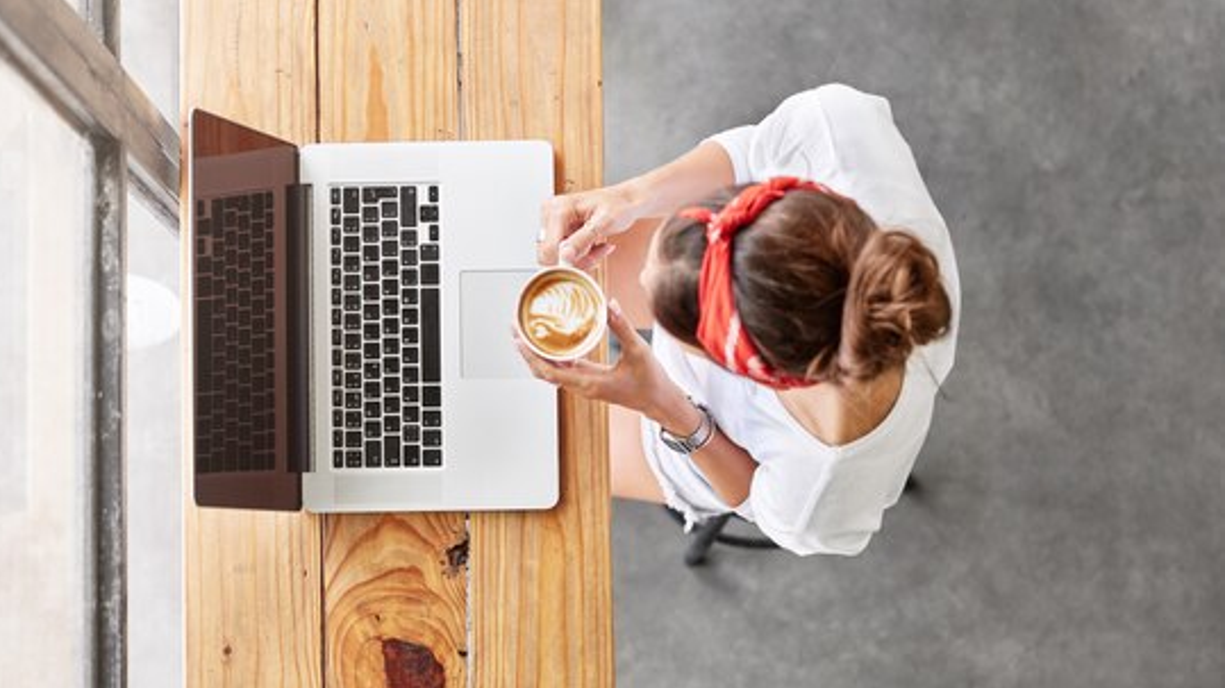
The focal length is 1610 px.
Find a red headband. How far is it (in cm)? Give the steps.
Location: (721, 287)
Edge pixels: (735, 371), (744, 189)
Span in pixels = sqrt((744 - 735)^2 + (371 - 189)^2) = 182 px
Real span: about 15.6 cm
Depth = focal length * real span / span in pixels = 1610 * 15.6 / 182 = 138.0 cm
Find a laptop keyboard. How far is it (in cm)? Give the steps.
Location: (385, 328)
Edge pixels: (382, 187), (387, 466)
Span in pixels = sqrt((387 - 382)^2 + (466 - 187)^2) = 279 px
Real span: about 27.1 cm
Depth = focal length * real span / span in pixels = 1610 * 27.1 / 279 = 156.4 cm
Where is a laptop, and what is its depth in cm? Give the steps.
Location: (367, 323)
Edge pixels: (285, 141), (435, 509)
Span in pixels = sqrt((435 - 285)^2 + (509 - 141)^2) = 397 px
Real span: about 38.3 cm
Depth = focal length * real span / span in pixels = 1610 * 38.3 / 397 = 155.3 cm
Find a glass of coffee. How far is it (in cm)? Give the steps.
Location: (562, 314)
Edge pixels: (562, 266), (562, 359)
Span in pixels = 359 - 266 = 93 px
Real span: about 8.5 cm
Depth = focal length * real span / span in pixels = 1610 * 8.5 / 93 = 147.2 cm
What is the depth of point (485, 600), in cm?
154.7
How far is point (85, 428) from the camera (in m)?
1.554
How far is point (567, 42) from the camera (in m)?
1.578
